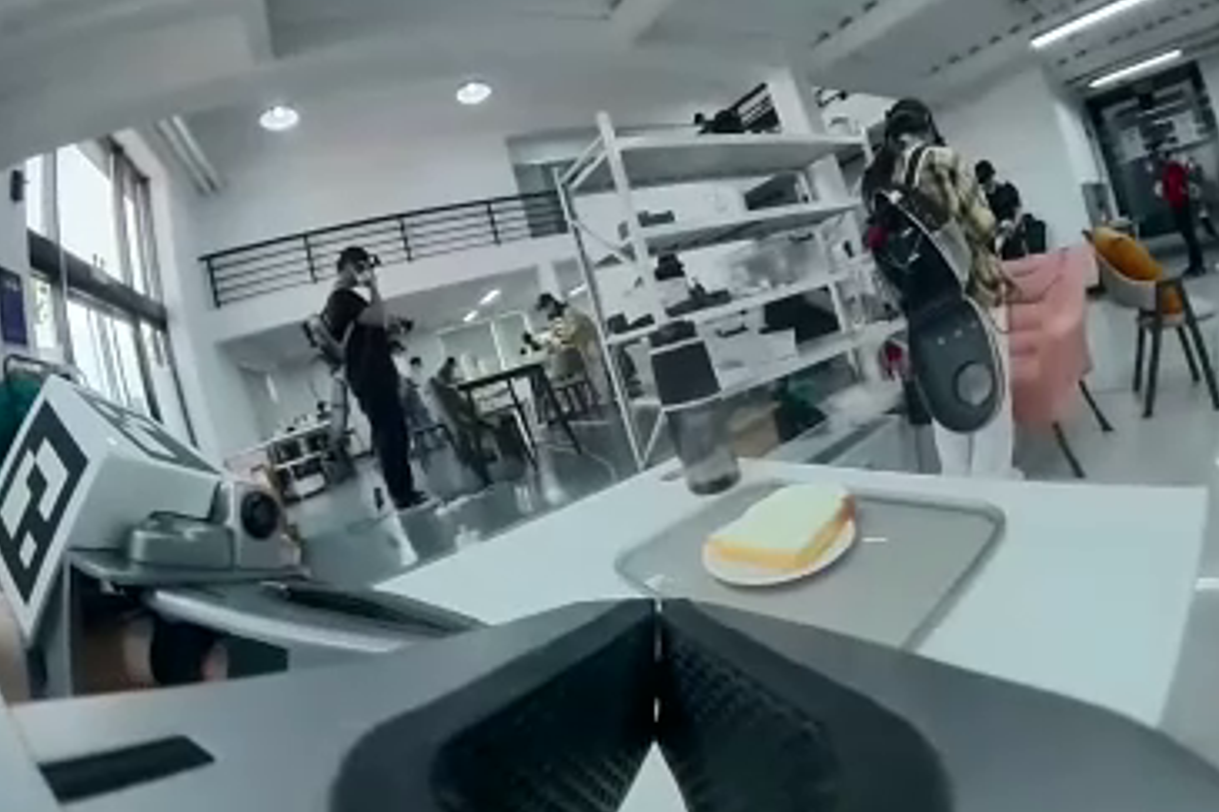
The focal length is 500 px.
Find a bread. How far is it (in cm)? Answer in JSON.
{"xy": [779, 529], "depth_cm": 46.4}
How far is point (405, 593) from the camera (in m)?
0.63
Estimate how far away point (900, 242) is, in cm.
163.5
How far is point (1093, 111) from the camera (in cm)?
474.1
